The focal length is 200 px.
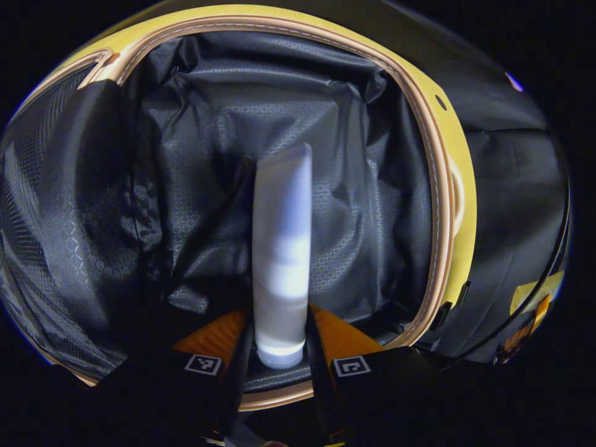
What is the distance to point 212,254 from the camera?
12.1 cm

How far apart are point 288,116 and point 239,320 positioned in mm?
163

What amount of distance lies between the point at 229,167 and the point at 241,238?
0.054m

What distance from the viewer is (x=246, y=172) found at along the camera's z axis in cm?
12.3

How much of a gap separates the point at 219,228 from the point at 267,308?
0.214 feet

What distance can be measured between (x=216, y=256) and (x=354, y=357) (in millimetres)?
107

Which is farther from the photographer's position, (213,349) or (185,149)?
(185,149)

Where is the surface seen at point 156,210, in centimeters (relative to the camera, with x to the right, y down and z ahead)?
(-9.4, -1.1, 10.6)

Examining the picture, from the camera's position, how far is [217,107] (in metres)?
0.110

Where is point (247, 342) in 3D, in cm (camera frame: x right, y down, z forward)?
(-2.6, 7.3, 8.6)

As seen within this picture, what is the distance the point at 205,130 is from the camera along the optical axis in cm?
11.0

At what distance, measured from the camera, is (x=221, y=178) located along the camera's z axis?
0.119m

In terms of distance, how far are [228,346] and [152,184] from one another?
0.402 feet

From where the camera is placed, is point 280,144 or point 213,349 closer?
point 213,349

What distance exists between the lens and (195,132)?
0.108 meters

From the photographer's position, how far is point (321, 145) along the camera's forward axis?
5.47 inches

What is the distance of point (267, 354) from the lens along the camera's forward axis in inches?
4.16

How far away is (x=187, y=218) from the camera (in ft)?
0.370

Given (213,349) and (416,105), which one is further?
(416,105)

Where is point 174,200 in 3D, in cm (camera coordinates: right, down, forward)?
(-8.0, -1.8, 10.9)

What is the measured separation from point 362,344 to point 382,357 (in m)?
0.020
